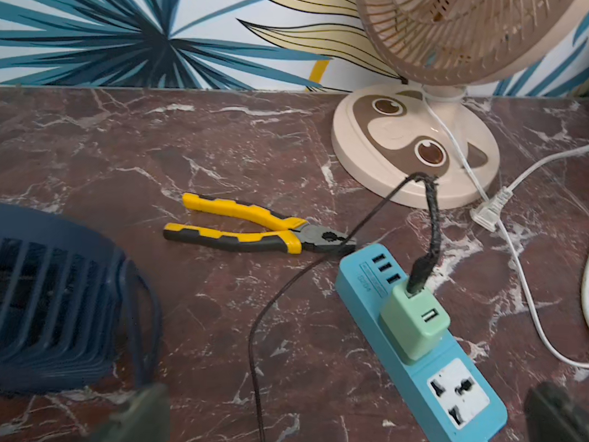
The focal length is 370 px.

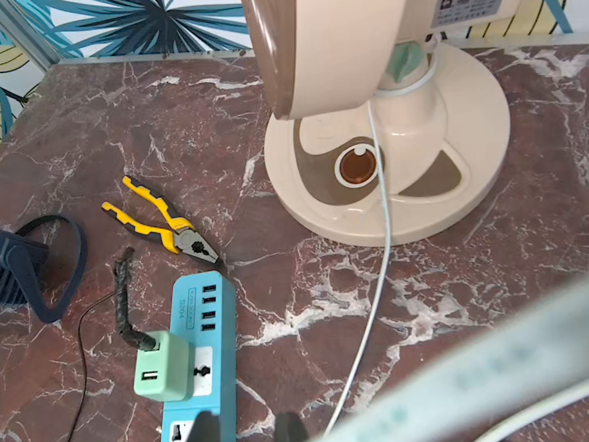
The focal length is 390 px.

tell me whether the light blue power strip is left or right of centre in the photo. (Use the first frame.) Right
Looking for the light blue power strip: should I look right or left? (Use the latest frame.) Left
